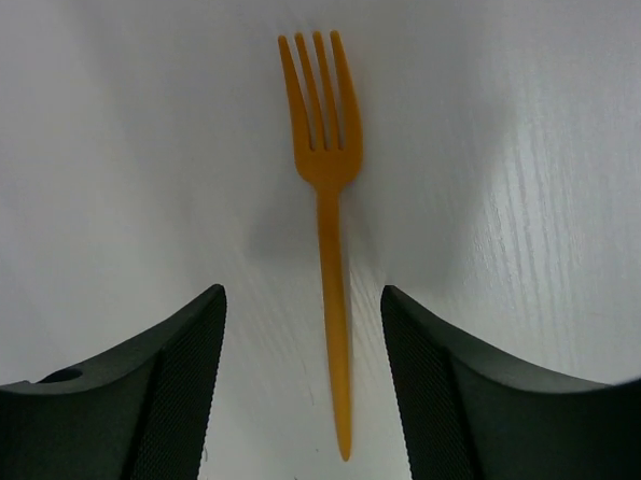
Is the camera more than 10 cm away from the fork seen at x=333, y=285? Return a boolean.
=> true
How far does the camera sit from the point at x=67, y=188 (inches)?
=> 6.8 in
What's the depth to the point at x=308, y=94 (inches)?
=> 5.2 in
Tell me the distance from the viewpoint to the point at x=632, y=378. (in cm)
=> 14.7 cm
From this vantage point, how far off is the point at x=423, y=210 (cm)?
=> 14.0 cm
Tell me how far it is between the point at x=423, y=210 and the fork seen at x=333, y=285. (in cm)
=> 4.3 cm
